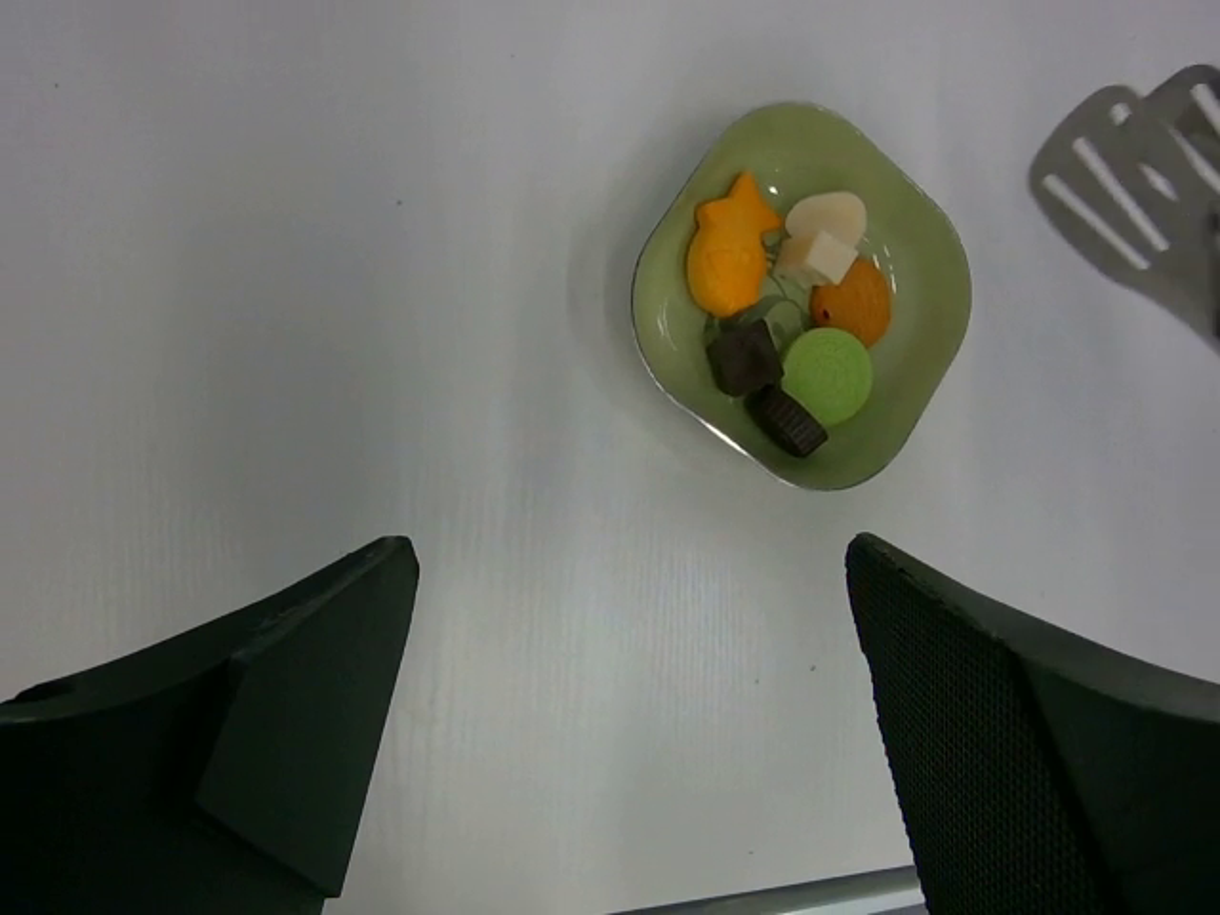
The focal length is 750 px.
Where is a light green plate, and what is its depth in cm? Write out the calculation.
Position in the image: (803, 151)
Edge pixels: (673, 202), (936, 385)
Size in pixels = sqrt((936 - 673)**2 + (385 - 202)**2) = 320 px
Real size ~ 14.2 cm
Depth = focal length * real size / size in pixels = 750 * 14.2 / 320 = 33.3 cm
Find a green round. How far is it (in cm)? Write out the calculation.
Position in the image: (828, 366)
Edge pixels: (795, 341), (863, 402)
Size in pixels = sqrt((863 - 795)**2 + (402 - 341)**2) = 91 px
Real size ~ 4.2 cm
Depth = focal length * real size / size in pixels = 750 * 4.2 / 91 = 34.6 cm
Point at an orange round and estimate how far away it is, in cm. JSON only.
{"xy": [853, 305], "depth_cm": 33.7}
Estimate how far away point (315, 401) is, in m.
0.283
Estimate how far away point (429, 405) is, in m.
0.296
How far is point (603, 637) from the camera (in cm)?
31.9
